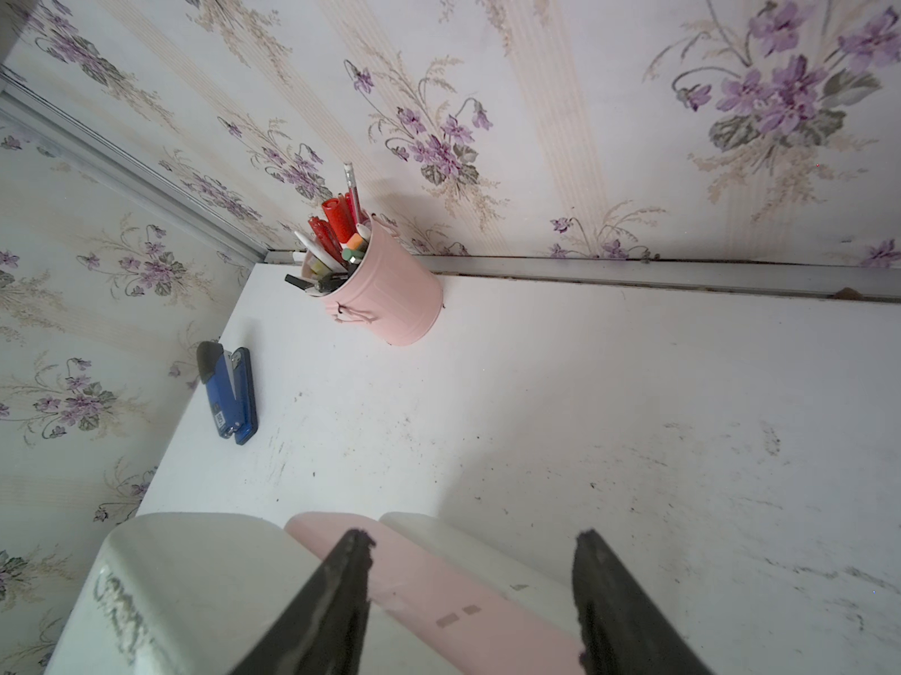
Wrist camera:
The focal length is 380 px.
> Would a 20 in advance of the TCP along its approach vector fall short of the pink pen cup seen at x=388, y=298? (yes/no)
no
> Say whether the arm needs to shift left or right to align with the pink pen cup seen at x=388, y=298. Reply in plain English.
It's left for the pink pen cup seen at x=388, y=298.
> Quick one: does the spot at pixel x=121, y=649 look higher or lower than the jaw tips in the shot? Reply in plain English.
The spot at pixel x=121, y=649 is lower in the shot.
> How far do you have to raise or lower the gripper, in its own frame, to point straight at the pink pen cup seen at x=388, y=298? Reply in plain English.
For the arm to point straight at the pink pen cup seen at x=388, y=298, its up/down shift in the gripper's frame is 1.8 in down.
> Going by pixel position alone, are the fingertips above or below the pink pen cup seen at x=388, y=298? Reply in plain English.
In the frame, the fingertips are below the pink pen cup seen at x=388, y=298.
